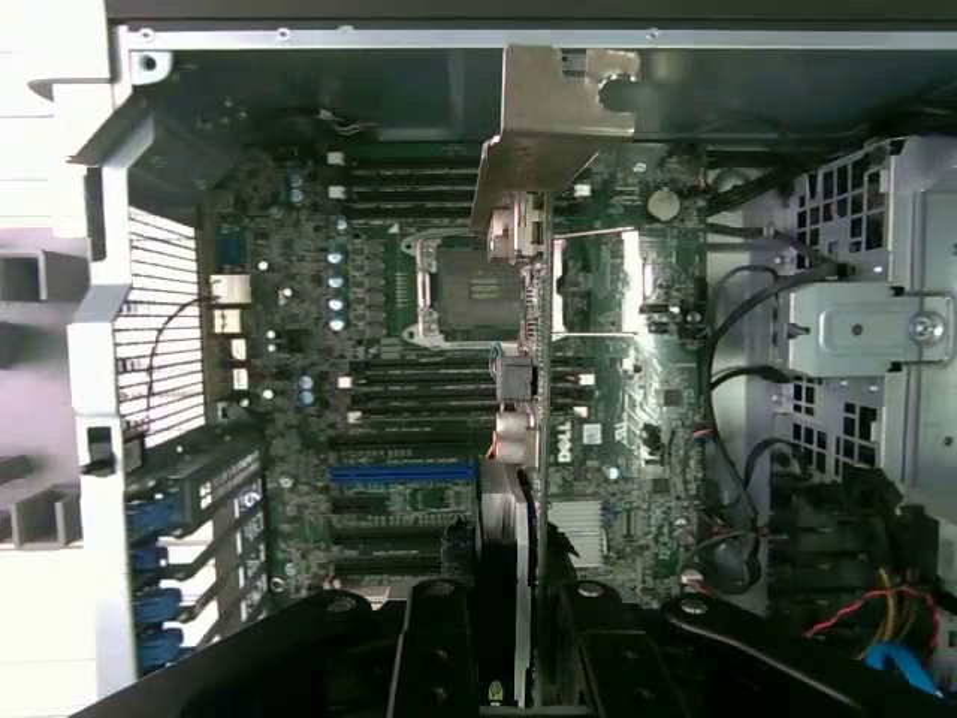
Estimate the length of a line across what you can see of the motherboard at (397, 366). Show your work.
Real size ~ 29.7 cm
Edges: (218, 366), (695, 368)
Apparent size = sqrt((695 - 218)**2 + (368 - 366)**2) = 477 px
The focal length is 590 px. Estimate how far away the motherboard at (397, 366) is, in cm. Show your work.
Distance = focal length * real size / apparent size = 590 * 29.7 / 477 = 36.7 cm
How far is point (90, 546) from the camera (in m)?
0.225
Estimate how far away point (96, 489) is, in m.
0.224
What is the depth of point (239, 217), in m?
0.361
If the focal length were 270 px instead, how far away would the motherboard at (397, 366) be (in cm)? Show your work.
Distance = focal length * real size / apparent size = 270 * 29.7 / 477 = 16.8 cm
